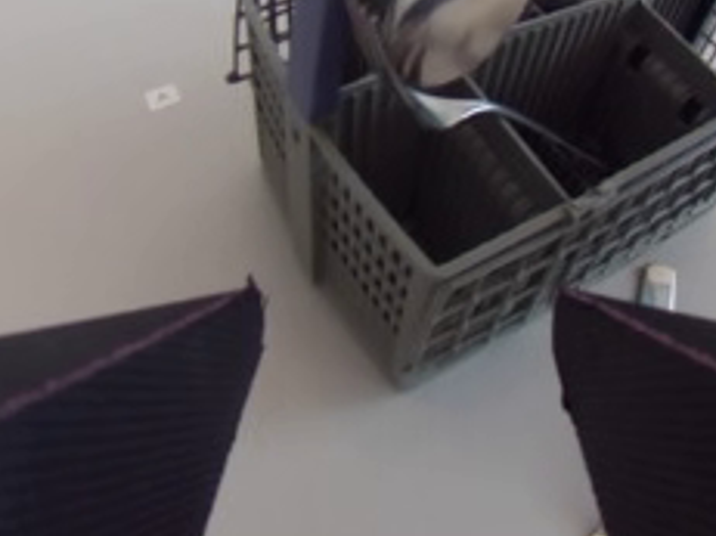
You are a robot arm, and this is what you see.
### How much larger is the depth of the surface at (419, 333) than that of the surface at (485, 38)? Reply in plain English.
The additional distance from the camera to the surface at (419, 333), beyond the surface at (485, 38), is 0.048 m.

### How much larger is the depth of the surface at (88, 150) than that of the surface at (379, 404)? Reply in plain English.
The additional distance from the camera to the surface at (88, 150), beyond the surface at (379, 404), is 0.054 m.

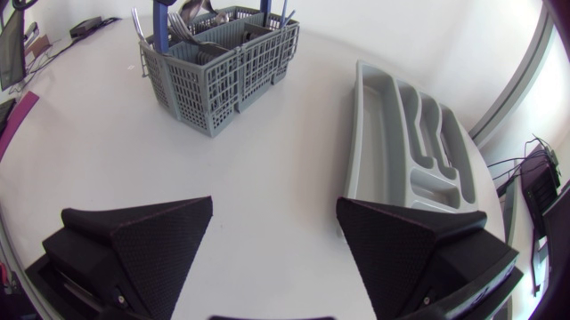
### How much larger is the depth of the surface at (250, 12) than that of the surface at (267, 249)? Reply in plain English.
The additional distance from the camera to the surface at (250, 12), beyond the surface at (267, 249), is 0.113 m.

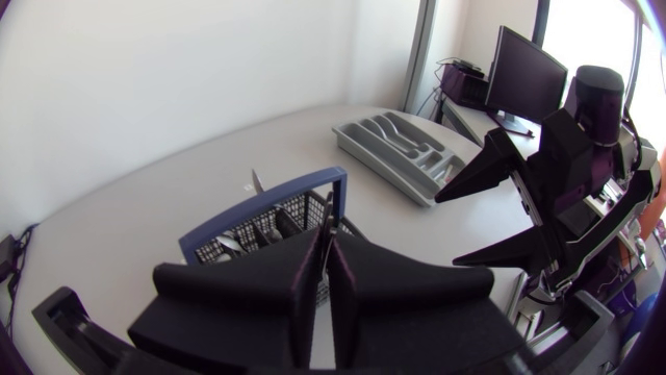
### How much larger is the depth of the surface at (470, 128) than that of the surface at (496, 269)? Reply in plain English.
The additional distance from the camera to the surface at (470, 128), beyond the surface at (496, 269), is 0.575 m.

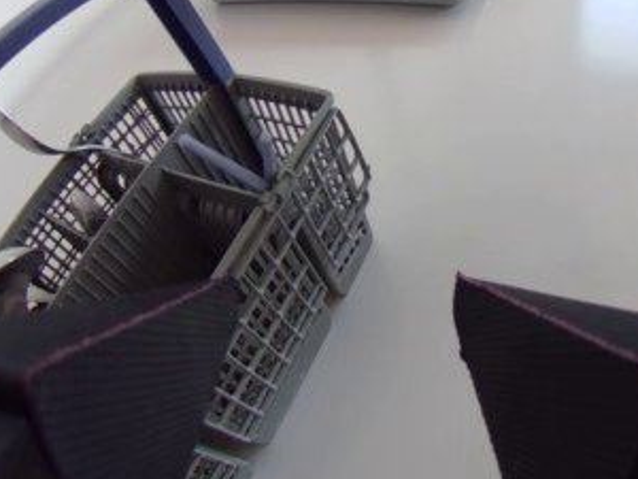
### How much larger is the depth of the surface at (458, 250) than that of the surface at (258, 335)? Reply in plain English.
The additional distance from the camera to the surface at (458, 250), beyond the surface at (258, 335), is 0.077 m.

